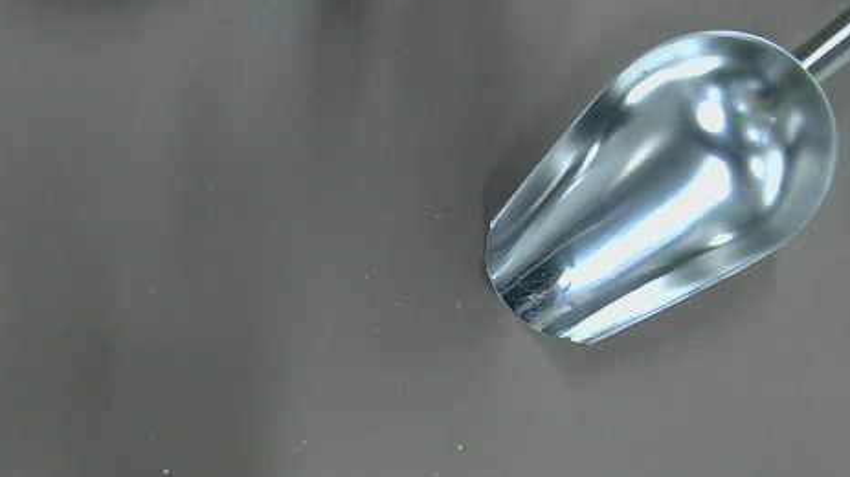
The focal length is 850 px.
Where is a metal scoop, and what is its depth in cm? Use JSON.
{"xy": [700, 160], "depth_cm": 36.4}
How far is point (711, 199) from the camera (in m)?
0.363
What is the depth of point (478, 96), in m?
0.394
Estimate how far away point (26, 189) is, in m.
0.397
